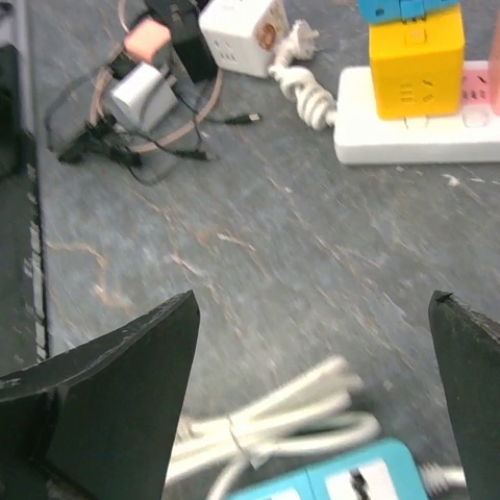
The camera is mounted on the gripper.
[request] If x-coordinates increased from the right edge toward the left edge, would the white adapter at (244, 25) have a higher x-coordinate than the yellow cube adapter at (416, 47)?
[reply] yes
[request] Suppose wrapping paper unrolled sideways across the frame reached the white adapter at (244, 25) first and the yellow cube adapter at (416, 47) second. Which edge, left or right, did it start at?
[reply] left
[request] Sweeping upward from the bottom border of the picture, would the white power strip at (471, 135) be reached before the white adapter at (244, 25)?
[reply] yes
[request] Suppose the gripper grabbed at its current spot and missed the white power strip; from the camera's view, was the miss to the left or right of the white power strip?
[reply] left
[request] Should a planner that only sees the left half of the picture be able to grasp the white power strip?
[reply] no
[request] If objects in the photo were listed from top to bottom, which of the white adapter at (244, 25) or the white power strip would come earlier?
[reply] the white adapter
